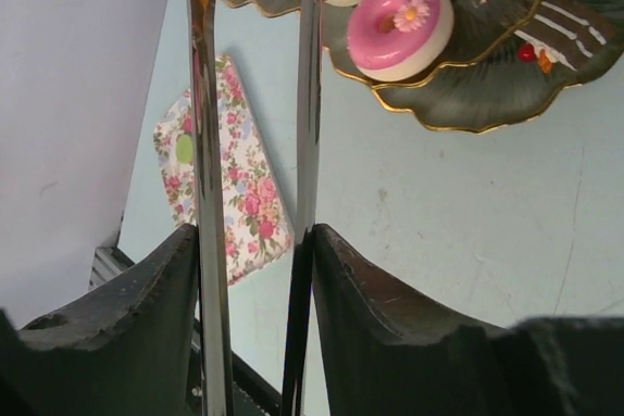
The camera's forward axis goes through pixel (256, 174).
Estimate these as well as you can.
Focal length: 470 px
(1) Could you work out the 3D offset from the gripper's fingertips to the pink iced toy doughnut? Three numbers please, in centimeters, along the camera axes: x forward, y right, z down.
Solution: (13.6, 8.9, -11.1)
